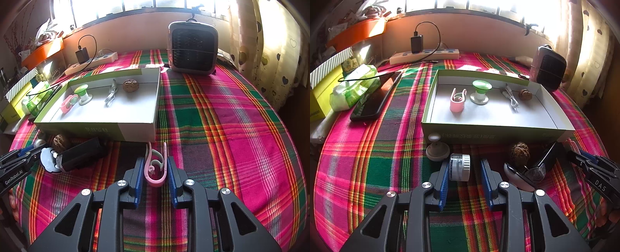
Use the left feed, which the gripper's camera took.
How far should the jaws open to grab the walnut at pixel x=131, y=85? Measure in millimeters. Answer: Approx. 30 mm.
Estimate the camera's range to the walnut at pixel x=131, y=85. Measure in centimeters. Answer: Approx. 20.0 cm.
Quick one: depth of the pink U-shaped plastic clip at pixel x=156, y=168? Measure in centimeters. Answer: Approx. 12.0 cm.
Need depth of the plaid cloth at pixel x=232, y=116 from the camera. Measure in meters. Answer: Approx. 0.165 m.
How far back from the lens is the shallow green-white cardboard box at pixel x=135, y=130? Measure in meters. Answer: Approx. 0.127 m.
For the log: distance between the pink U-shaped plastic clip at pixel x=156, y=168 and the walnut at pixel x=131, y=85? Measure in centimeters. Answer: Approx. 15.1 cm.
